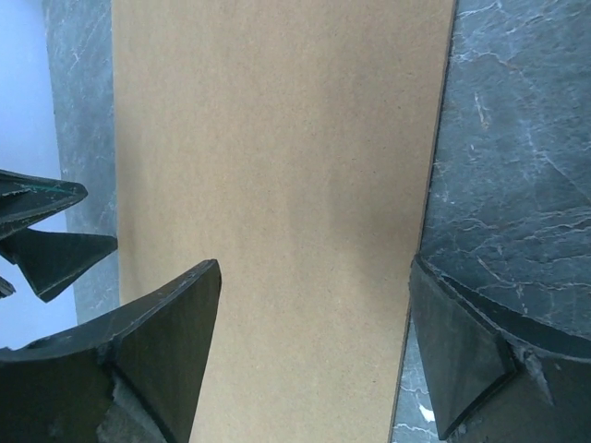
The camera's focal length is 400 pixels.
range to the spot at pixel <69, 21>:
426 millimeters.
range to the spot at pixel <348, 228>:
175 millimeters.
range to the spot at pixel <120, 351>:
76 millimeters.
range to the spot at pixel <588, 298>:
111 millimeters.
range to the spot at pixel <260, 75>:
209 millimeters.
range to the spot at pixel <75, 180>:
460 millimeters.
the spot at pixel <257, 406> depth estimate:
240 millimeters.
